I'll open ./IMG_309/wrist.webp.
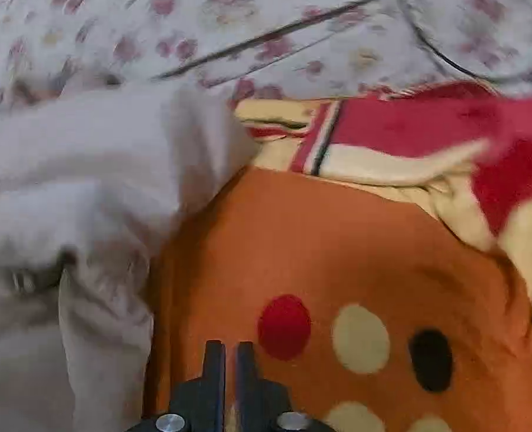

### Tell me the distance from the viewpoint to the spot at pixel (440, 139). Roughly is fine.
approx. 227 millimetres

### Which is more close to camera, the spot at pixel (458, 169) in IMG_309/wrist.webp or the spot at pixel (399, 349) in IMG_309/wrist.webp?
the spot at pixel (399, 349) in IMG_309/wrist.webp

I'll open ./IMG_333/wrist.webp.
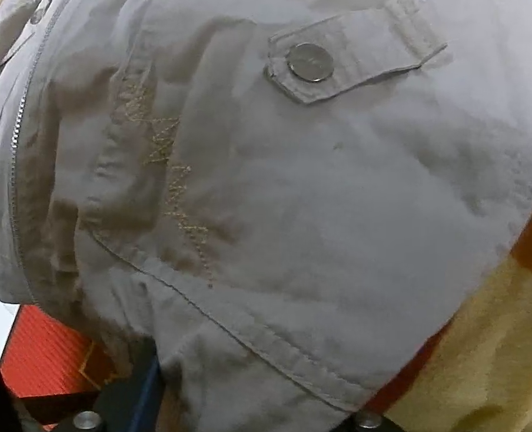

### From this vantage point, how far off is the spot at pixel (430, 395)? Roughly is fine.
approx. 105 millimetres

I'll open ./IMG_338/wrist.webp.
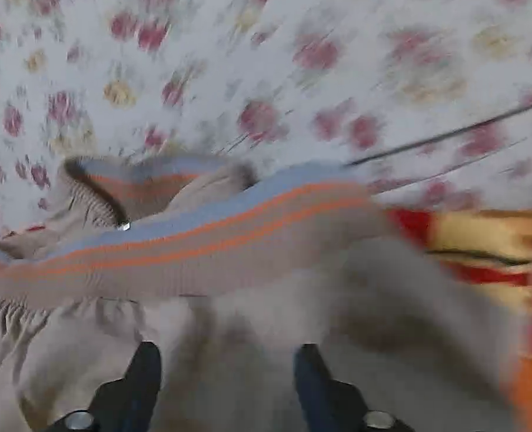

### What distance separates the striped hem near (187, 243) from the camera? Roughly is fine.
approx. 173 millimetres

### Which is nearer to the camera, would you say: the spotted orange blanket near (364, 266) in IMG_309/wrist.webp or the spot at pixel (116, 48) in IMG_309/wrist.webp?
the spotted orange blanket near (364, 266) in IMG_309/wrist.webp

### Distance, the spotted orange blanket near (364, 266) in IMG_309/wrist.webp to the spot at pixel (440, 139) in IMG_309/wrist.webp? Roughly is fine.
approx. 114 millimetres

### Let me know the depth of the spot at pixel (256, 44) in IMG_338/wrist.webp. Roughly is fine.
approx. 221 millimetres

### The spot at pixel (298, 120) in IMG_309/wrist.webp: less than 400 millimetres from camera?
yes

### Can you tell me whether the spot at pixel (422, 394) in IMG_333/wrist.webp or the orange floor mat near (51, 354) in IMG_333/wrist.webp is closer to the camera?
the spot at pixel (422, 394) in IMG_333/wrist.webp

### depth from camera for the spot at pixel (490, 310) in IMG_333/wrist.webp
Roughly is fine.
approx. 108 millimetres

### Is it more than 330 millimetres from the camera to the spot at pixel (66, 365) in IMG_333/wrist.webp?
yes

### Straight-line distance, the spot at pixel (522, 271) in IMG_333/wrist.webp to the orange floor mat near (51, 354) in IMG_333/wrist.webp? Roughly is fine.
approx. 801 millimetres

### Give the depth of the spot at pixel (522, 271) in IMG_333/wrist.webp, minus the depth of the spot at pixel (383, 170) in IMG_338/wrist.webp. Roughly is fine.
-127 millimetres

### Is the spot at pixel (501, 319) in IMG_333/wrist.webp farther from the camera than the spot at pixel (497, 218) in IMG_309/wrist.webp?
no

